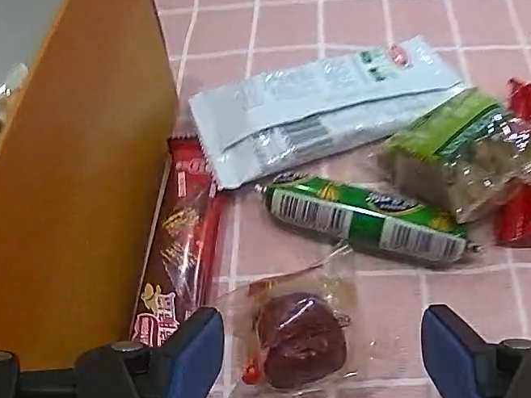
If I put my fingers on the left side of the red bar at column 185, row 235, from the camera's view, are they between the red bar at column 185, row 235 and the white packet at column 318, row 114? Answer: no
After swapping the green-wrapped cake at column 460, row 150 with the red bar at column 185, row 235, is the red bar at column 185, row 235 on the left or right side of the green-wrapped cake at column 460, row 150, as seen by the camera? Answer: right
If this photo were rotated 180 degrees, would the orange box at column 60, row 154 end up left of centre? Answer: no
